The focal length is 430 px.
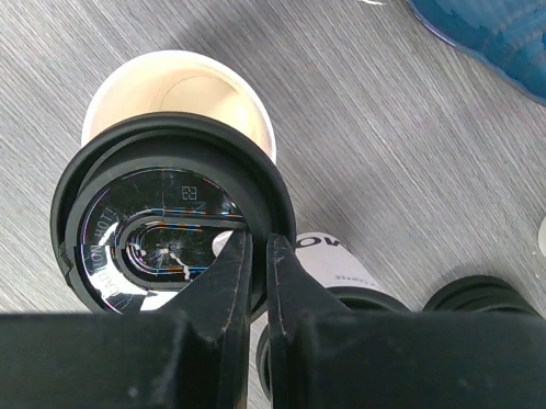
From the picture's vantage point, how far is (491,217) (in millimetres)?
331

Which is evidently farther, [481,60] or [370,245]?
[370,245]

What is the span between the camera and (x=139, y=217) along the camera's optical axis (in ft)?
0.461

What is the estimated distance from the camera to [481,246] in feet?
1.114

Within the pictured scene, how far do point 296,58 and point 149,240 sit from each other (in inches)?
7.38

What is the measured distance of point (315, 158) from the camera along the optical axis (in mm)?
308

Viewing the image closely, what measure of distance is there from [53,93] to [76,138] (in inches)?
1.30

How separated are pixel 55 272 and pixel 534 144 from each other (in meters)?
0.373

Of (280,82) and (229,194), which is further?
(280,82)

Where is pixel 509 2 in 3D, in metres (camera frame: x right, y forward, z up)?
(0.151, 0.270, 0.129)

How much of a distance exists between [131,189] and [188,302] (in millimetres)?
65

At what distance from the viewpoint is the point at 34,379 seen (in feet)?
0.101

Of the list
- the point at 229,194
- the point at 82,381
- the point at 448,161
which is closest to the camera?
the point at 82,381

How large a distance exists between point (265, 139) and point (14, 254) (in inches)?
9.52

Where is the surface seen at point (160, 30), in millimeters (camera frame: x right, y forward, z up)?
(-73, 274, 114)

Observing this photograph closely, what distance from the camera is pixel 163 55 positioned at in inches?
6.95

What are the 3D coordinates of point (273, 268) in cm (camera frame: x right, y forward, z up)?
(0.0, 10.4, -1.5)

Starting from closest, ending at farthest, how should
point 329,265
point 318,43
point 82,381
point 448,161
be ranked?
point 82,381, point 329,265, point 318,43, point 448,161

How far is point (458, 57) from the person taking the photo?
29.0 centimetres

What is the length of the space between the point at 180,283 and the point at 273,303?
0.070 meters

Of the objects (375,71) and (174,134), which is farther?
(375,71)

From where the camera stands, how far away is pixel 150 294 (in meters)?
0.150

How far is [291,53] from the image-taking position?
11.16 inches
